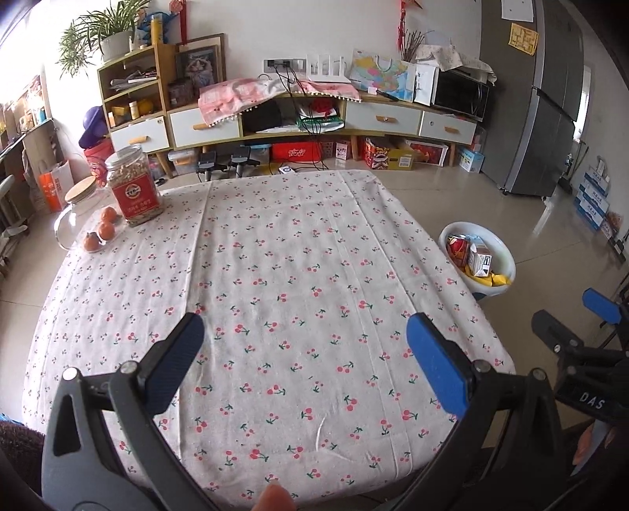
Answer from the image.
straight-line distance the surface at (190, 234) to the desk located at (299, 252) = 7.6 inches.
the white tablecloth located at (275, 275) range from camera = 13.2 inches.
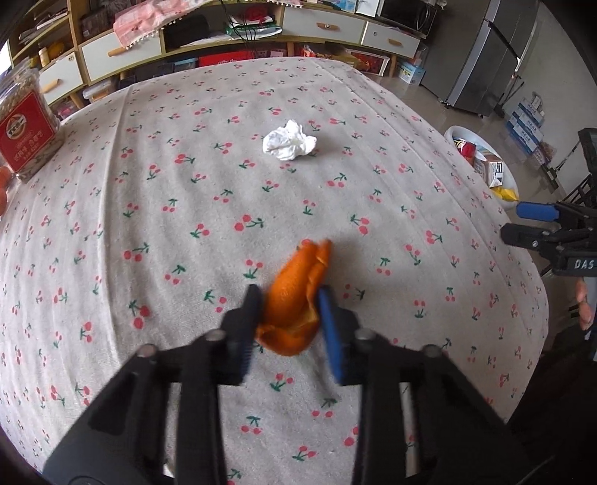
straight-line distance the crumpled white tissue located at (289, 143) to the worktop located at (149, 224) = 4.7 inches.
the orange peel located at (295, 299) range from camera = 4.3 inches.
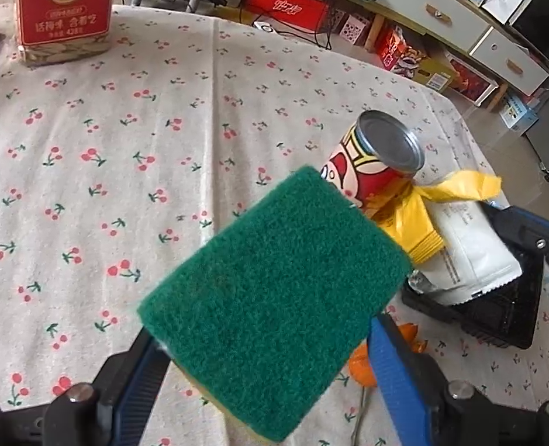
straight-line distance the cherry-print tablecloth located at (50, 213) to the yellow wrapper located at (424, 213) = 9.1 inches.
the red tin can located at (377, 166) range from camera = 8.1 inches.
